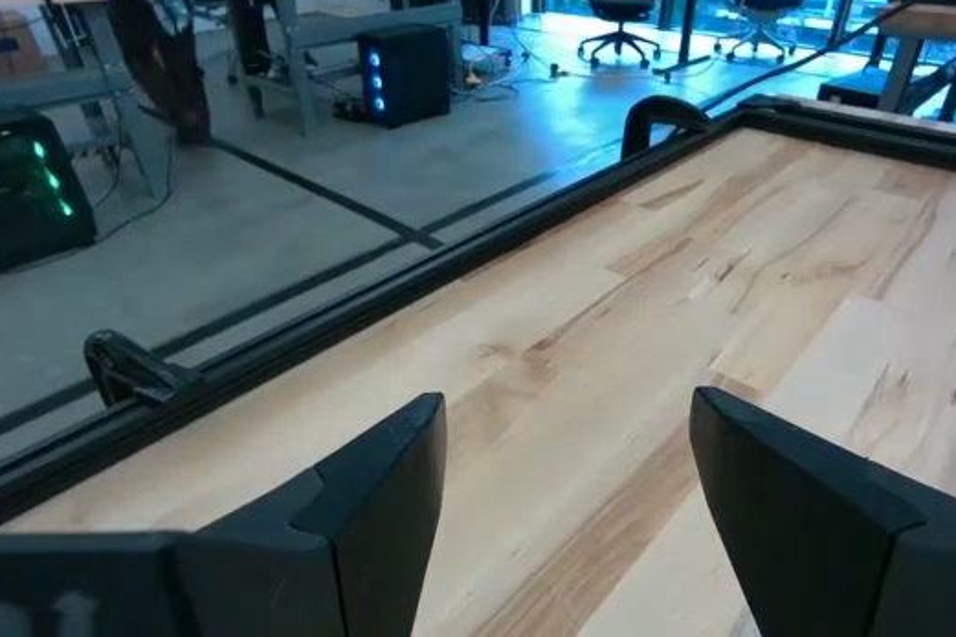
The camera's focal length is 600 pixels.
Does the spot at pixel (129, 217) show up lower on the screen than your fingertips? No.
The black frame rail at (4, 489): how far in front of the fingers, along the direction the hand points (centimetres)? 13.1 cm.
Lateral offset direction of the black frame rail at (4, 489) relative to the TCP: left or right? Left.
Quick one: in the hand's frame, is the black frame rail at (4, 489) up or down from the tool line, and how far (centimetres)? Down 11.5 cm.
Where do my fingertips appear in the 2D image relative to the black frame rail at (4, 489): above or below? Above.
